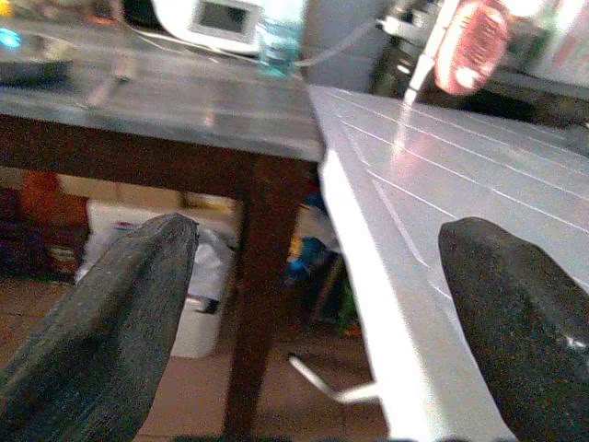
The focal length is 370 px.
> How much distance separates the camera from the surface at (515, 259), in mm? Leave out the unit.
74
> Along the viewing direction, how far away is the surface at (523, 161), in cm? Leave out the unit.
49.4
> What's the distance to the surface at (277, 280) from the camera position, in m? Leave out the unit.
0.527
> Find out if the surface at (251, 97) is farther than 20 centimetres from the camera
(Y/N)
Y
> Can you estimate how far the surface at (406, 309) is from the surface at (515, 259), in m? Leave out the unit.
0.131
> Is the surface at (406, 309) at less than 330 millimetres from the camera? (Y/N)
Y
